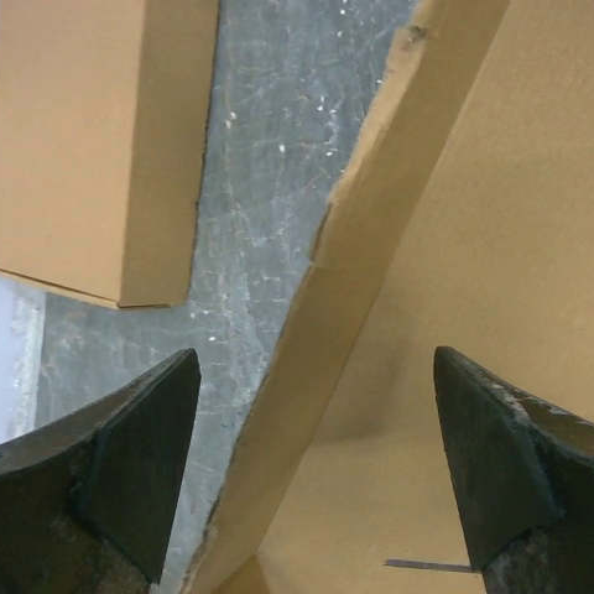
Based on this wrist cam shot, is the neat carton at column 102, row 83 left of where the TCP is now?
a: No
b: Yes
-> b: Yes
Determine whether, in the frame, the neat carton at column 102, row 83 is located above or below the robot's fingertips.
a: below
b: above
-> b: above
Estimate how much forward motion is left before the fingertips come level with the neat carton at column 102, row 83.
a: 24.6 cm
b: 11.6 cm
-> a: 24.6 cm
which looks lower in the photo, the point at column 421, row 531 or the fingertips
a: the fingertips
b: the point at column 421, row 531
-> b: the point at column 421, row 531
